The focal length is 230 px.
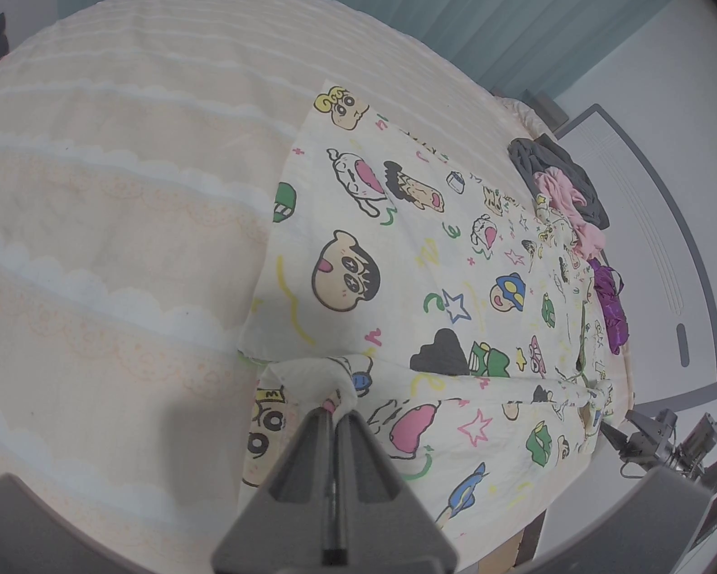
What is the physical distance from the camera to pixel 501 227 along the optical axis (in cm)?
25.4

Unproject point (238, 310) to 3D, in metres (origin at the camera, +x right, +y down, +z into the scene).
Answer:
(-0.053, 0.010, 0.096)

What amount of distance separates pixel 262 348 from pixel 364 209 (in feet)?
0.34

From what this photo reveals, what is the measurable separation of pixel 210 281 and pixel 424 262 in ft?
0.40

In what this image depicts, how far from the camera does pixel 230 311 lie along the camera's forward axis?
94 millimetres

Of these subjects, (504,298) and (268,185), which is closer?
(268,185)

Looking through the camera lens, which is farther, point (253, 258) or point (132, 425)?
point (253, 258)

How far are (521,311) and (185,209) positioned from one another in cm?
28.3

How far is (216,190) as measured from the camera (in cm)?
11.0

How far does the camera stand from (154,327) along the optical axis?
0.248 ft

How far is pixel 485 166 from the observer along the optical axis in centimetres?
31.7

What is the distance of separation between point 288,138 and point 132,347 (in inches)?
6.34

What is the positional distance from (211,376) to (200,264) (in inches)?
2.01

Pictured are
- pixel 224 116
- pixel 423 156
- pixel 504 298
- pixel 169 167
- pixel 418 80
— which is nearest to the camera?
pixel 169 167

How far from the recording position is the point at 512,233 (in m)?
0.27

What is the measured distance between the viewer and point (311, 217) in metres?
0.13

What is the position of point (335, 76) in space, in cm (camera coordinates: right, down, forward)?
(-2.0, -25.0, 22.2)

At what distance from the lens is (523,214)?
0.31 metres

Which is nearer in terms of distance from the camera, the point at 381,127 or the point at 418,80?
the point at 381,127

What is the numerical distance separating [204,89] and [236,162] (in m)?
0.10

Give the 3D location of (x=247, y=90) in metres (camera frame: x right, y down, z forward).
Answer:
(-0.089, -0.169, 0.150)

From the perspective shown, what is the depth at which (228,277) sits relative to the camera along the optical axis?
99mm

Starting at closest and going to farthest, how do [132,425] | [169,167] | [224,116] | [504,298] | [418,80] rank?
[132,425] → [169,167] → [224,116] → [504,298] → [418,80]
